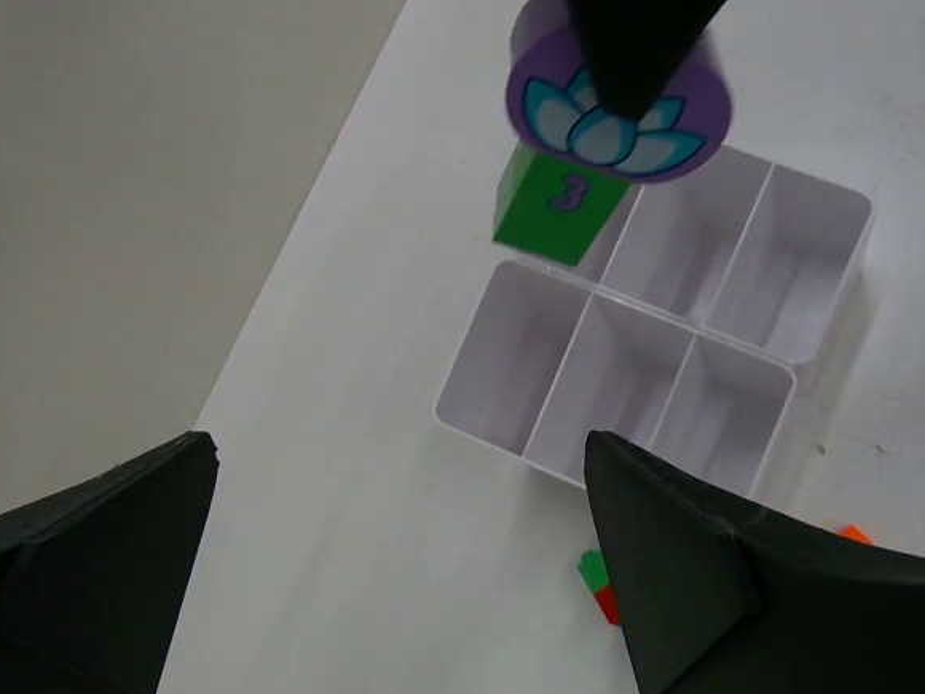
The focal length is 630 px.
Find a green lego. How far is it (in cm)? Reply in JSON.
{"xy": [554, 205], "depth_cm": 19.8}
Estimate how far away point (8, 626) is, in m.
0.08
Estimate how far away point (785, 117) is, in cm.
40.7
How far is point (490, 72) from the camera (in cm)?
54.7
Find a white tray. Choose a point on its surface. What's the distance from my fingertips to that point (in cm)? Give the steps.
Where the fingertips would meet: at (394, 445), depth ≈ 14.9 cm
White tray: at (678, 340), depth ≈ 33.5 cm
Ahead = object depth - fingertip depth = 33.5 - 14.9 = 18.6 cm
Right of the fingertips ≈ 14.5 cm
Down from the fingertips ≈ -3.6 cm
Distance = √(ahead² + right² + down²) = √(18.6² + 14.5² + (-3.6)²) = 23.9 cm
